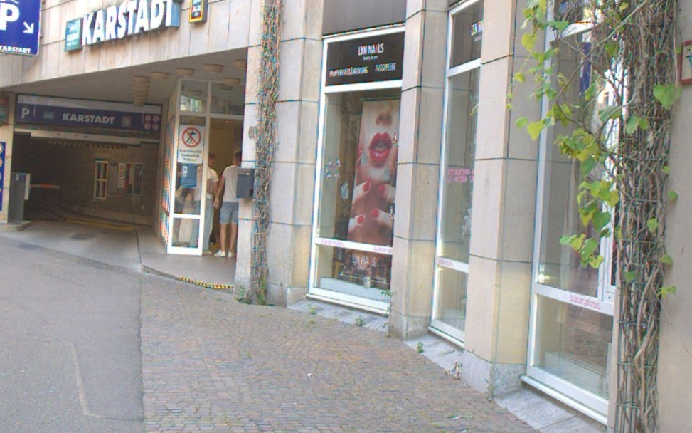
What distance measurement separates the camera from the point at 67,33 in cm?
2230

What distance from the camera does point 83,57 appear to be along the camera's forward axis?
21.4 metres

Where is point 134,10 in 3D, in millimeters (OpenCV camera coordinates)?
(-3533, -3273, 18916)

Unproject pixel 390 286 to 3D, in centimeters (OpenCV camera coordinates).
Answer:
(53, 79, 1374)

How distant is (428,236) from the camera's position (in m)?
11.8

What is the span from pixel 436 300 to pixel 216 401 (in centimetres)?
421

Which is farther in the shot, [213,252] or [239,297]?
[213,252]

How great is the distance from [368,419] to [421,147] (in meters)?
4.55

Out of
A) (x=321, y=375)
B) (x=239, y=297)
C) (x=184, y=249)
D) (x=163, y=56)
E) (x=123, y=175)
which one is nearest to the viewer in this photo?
(x=321, y=375)

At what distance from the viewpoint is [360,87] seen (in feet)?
45.0

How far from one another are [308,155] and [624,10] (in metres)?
8.80

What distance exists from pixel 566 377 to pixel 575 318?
0.51 m

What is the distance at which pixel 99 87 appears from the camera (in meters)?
24.0

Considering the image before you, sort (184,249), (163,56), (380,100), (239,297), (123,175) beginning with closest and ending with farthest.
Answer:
(380,100), (239,297), (163,56), (184,249), (123,175)

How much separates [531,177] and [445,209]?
2.81 m

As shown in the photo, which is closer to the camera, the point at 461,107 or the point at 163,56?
the point at 461,107

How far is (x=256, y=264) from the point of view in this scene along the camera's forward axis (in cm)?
1488

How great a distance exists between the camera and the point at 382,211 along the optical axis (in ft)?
44.3

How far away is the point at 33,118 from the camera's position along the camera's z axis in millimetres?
27909

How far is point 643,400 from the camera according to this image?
238 inches

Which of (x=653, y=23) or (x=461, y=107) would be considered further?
(x=461, y=107)

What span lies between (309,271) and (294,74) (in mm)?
2393

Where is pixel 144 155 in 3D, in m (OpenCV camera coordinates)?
(-5.66, -1.62, 31.90)
